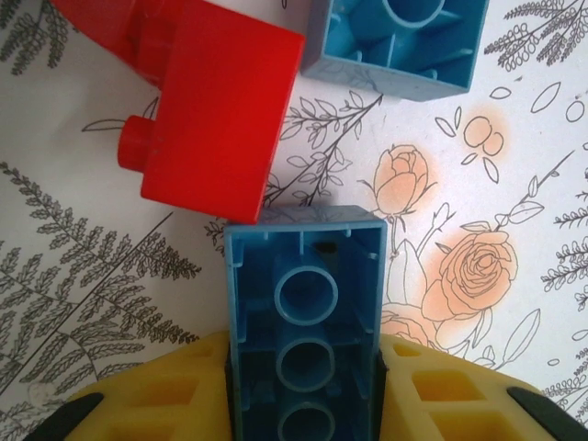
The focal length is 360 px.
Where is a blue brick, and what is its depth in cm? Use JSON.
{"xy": [305, 268], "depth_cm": 7.3}
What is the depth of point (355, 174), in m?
0.095
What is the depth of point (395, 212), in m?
0.099
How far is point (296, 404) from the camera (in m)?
0.080
